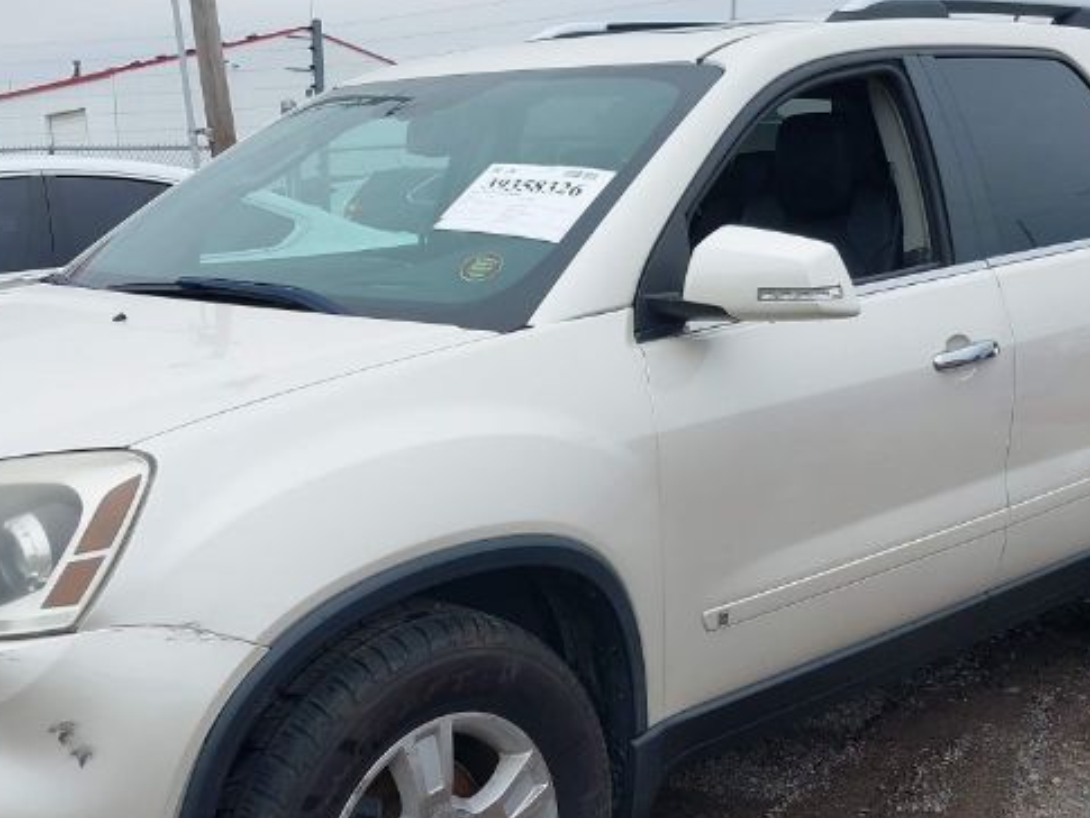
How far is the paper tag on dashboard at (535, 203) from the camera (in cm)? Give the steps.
Edges: (434, 226), (614, 174)
True size ~ 36.4 cm
Size in pixels = sqrt((614 - 434)**2 + (226 - 174)**2) = 187 px
Focal length ~ 1540 px
Depth = focal length * true size / size in pixels = 1540 * 36.4 / 187 = 299.8 cm
